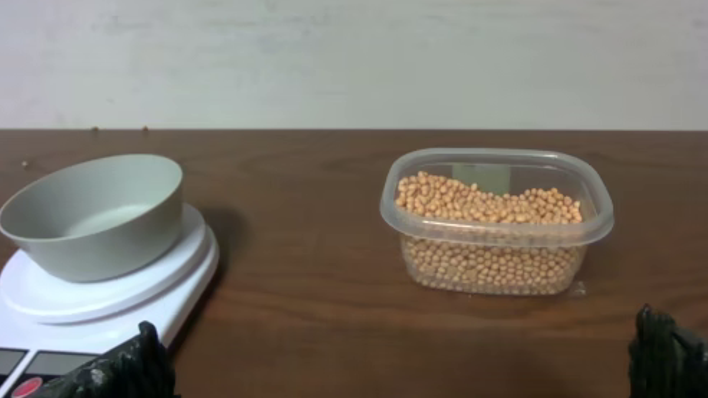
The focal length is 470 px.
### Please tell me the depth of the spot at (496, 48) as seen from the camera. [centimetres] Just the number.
55.5

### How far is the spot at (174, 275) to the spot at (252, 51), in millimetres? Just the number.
356

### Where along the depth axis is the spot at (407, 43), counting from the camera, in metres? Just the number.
0.568

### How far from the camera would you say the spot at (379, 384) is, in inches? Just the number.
11.2

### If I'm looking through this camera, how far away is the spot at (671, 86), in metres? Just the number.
0.543

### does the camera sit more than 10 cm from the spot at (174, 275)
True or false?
true

